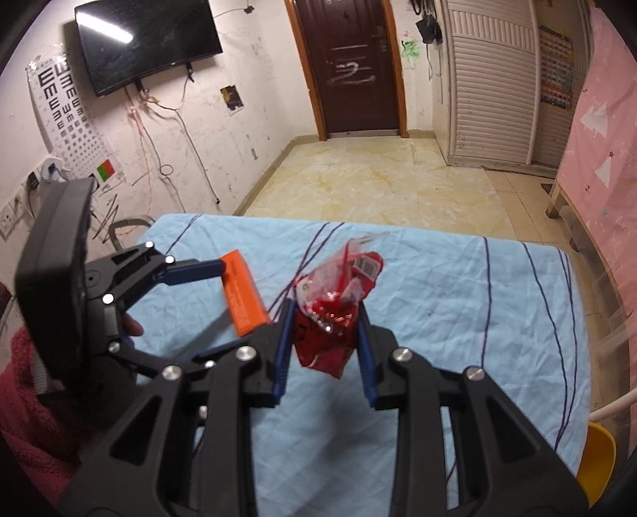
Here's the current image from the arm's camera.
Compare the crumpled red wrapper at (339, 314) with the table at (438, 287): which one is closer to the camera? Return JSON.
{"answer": "crumpled red wrapper"}
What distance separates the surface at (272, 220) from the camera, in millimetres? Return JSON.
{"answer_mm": 275}
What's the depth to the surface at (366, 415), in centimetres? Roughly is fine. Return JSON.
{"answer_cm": 12}
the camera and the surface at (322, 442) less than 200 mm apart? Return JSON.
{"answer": true}
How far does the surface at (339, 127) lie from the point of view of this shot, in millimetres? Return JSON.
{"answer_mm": 2246}
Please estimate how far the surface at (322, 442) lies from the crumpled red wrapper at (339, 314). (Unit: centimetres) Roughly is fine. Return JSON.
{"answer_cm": 9}
